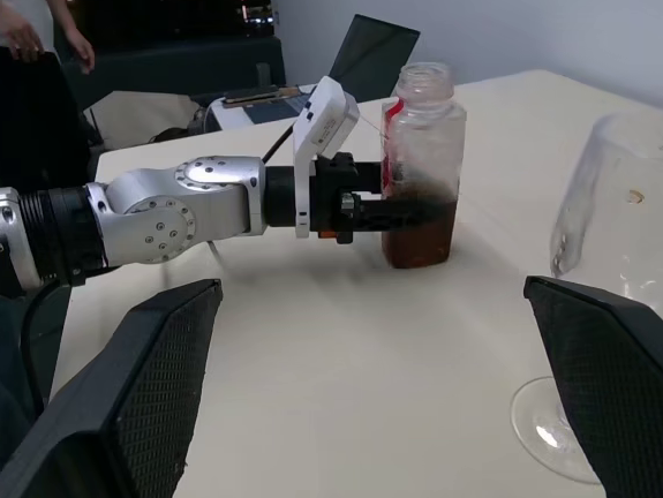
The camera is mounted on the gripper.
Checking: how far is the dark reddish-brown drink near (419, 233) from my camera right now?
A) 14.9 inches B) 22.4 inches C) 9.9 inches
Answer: A
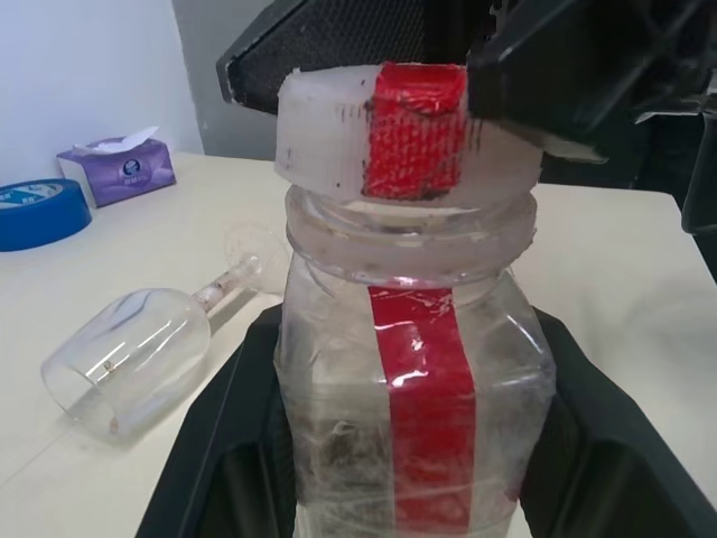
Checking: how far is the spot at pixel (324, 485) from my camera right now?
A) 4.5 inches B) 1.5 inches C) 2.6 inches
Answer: C
